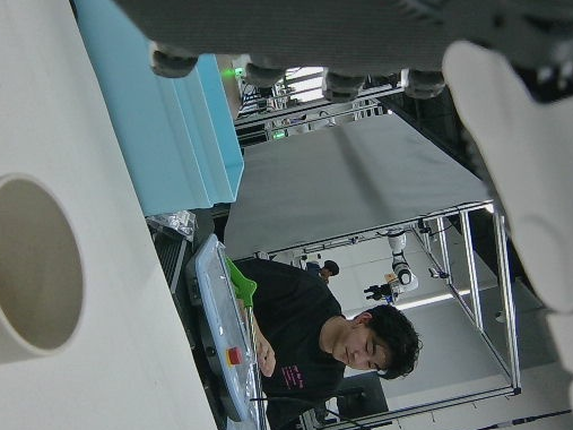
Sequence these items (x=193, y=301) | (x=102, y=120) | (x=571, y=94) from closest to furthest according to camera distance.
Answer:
1. (x=571, y=94)
2. (x=102, y=120)
3. (x=193, y=301)

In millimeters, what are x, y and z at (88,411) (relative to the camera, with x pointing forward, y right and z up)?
(447, -167, -165)

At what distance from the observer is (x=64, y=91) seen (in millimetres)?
531

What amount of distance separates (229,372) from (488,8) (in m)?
0.878

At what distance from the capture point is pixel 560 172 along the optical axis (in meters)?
0.072

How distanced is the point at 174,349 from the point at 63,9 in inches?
17.01

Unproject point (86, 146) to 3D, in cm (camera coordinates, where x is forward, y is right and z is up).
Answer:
(55.5, -21.2, 7.3)

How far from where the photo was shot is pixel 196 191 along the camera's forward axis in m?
0.678

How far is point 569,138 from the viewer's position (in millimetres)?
70

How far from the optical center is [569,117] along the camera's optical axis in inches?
2.74

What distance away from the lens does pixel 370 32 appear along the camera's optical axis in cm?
8.2

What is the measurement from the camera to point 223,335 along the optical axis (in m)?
0.901

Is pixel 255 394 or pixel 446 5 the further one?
pixel 255 394

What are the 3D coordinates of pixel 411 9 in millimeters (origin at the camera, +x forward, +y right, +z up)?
(77, 19, 31)

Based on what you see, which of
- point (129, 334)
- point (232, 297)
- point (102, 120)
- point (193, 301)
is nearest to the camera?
point (129, 334)

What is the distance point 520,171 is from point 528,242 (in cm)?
1.2

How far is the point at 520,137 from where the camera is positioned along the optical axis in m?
0.073

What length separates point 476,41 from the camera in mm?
73

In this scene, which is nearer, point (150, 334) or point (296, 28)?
point (296, 28)

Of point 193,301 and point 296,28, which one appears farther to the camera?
point 193,301

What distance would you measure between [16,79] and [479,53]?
18.15 inches

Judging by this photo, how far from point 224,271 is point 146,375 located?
459 millimetres

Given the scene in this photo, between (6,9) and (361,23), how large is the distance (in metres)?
0.475
